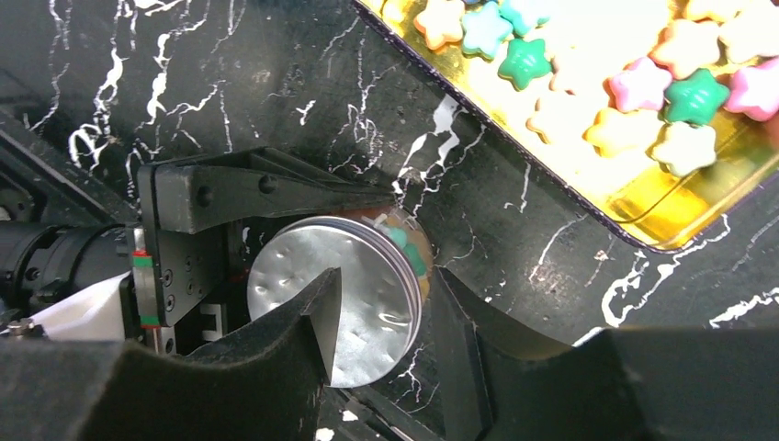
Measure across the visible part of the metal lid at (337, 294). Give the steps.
Real size ≈ 7.9 cm
Edge pixels: (272, 239), (406, 351)
Apparent size = √((406 − 272)² + (351 − 239)²) = 175 px
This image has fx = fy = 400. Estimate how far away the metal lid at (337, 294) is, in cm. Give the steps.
Depth = focal length × real size / apparent size = 400 × 7.9 / 175 = 18.1 cm
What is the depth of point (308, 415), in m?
0.086
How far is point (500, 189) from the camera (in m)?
0.216
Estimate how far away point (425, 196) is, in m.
0.227
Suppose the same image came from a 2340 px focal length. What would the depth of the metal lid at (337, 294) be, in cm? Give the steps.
Depth = focal length × real size / apparent size = 2340 × 7.9 / 175 = 105.6 cm
